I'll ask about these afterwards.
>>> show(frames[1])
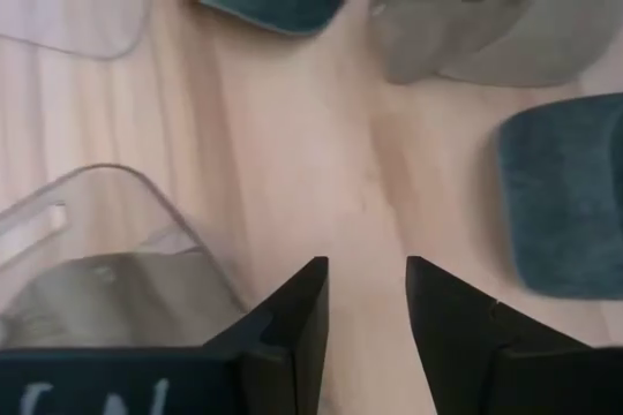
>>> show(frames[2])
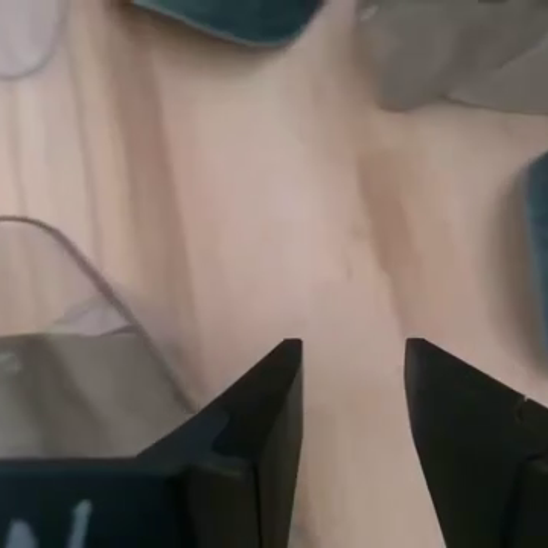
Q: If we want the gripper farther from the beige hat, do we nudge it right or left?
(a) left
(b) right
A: (a) left
